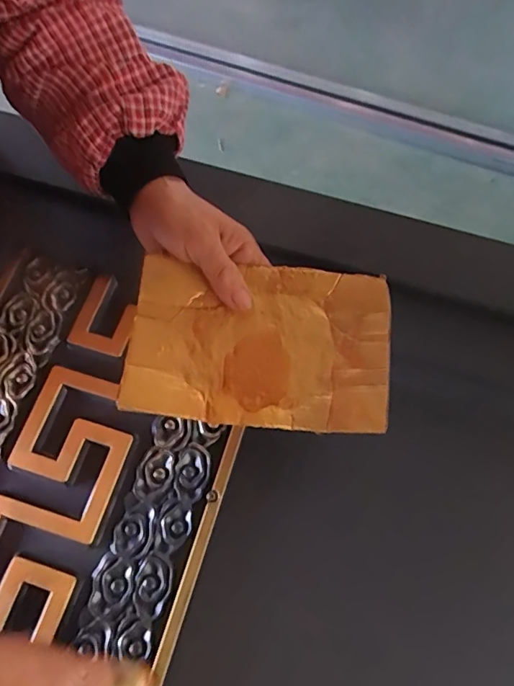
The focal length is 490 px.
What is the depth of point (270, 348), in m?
0.31
